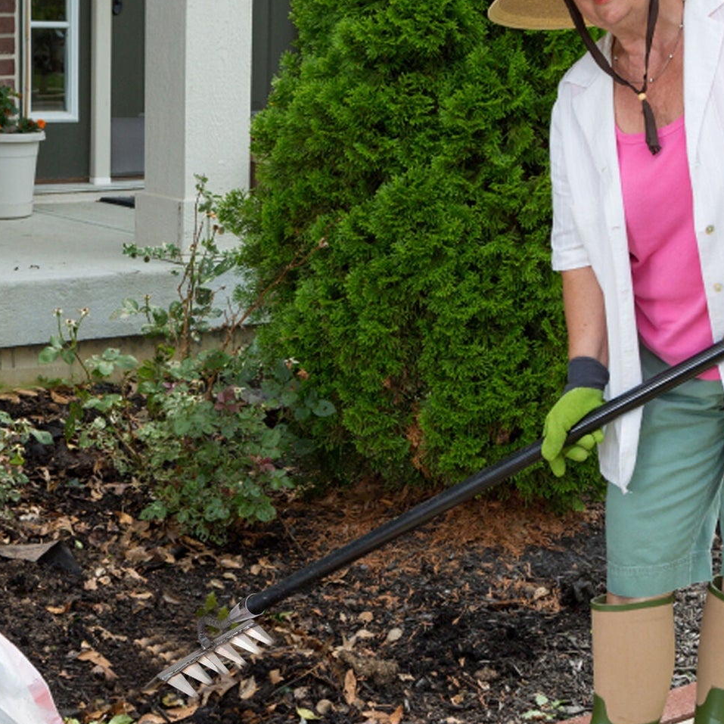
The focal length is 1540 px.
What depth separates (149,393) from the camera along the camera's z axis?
447 centimetres

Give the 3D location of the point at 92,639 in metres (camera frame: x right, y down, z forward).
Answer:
(-0.66, 0.68, 3.77)

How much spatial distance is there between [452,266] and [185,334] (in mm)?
966

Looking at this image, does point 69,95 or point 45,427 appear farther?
point 69,95

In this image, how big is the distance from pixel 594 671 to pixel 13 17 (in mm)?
5489

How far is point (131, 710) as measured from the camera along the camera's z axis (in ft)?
11.3

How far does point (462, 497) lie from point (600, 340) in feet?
1.47

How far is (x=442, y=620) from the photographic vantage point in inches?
157

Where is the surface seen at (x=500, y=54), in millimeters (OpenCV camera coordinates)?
(369, -819, 4128)

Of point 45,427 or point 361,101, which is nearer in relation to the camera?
point 361,101

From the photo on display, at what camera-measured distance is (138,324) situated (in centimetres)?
577

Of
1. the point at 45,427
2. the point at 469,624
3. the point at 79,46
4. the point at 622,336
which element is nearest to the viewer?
the point at 622,336

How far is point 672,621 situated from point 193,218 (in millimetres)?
3258

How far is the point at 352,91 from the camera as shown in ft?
13.8

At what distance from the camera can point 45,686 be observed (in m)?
3.07

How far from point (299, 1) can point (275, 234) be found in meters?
0.69

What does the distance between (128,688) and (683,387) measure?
1.45m

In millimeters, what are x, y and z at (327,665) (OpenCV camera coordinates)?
(-84, 728, 3676)

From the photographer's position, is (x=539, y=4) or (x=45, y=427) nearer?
(x=539, y=4)

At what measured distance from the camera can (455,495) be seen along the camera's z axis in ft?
10.7

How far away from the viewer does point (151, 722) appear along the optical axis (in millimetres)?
3390

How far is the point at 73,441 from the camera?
496 cm

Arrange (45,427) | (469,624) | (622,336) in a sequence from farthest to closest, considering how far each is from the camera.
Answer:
(45,427) → (469,624) → (622,336)
